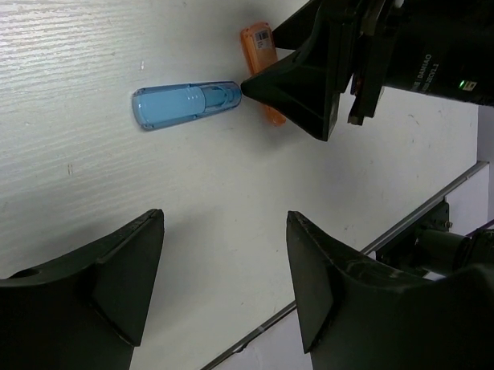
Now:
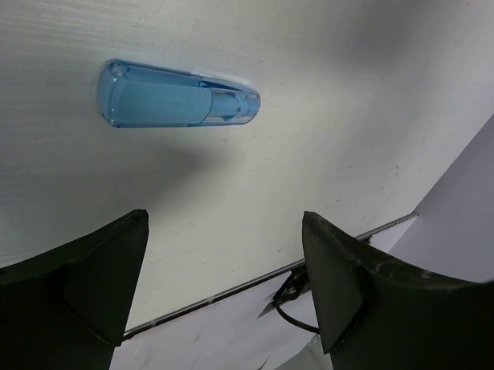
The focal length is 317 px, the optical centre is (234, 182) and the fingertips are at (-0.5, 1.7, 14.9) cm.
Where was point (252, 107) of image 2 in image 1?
[235, 92]
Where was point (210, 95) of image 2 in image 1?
[200, 91]
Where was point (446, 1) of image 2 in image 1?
out of view
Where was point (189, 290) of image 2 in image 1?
[278, 285]
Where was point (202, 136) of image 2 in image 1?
[213, 127]
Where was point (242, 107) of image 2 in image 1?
[227, 93]
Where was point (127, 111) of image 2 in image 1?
[153, 114]
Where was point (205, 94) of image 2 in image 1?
[197, 91]
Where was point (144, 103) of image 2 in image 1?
[161, 106]
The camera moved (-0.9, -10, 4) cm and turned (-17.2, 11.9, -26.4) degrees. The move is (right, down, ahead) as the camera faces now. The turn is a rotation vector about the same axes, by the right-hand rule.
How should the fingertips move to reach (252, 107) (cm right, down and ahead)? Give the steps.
Match in image 1: (235, 92)
Lens distortion: small
Without the rotation = (235, 92) rotated by (17.2, -11.9, 26.4) degrees = (236, -26)
Parallax in y = -26 − 107 = -133 px
Pixels from centre = -26 − 182 = -208 px
Depth = (focal length × move down − pixels from centre × move ahead) / parallax = (317 × (-10) − (-208) × 4) / (-133) = (-3170 − (-832)) / (-133) = -2338 / (-133) = 17.6 cm
Right of the camera = (x − centre x) × depth / focal length = (252 − 234) × 17.6 / 317 = 1.0 cm
Down from the camera = (y − centre y) × depth / focal length = (107 − 182) × 17.6 / 317 = -4.2 cm
Offset = (right, down, depth) − fingertips = (1.0, -4.2, 17.6) − (-0.5, 1.7, 14.9) = (1.5, -5.9, 2.7) cm
Between the fingers? no
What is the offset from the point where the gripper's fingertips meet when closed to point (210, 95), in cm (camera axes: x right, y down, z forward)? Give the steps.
Match in image 1: (200, 91)
Lens distortion: small
Without the rotation = (200, 91) rotated by (17.2, -11.9, 26.4) degrees = (200, -51)
Parallax in y = -51 − 95 = -146 px
Pixels from centre = -51 − 182 = -233 px
Depth = (focal length × move down − pixels from centre × move ahead) / parallax = (317 × (-10) − (-233) × 4) / (-146) = (-3170 − (-932)) / (-146) = -2238 / (-146) = 15.3 cm
Right of the camera = (x − centre x) × depth / focal length = (210 − 234) × 15.3 / 317 = -1.2 cm
Down from the camera = (y − centre y) × depth / focal length = (95 − 182) × 15.3 / 317 = -4.2 cm
Offset = (right, down, depth) − fingertips = (-1.2, -4.2, 15.3) − (-0.5, 1.7, 14.9) = (-0.7, -5.9, 0.4) cm
Between the fingers? no
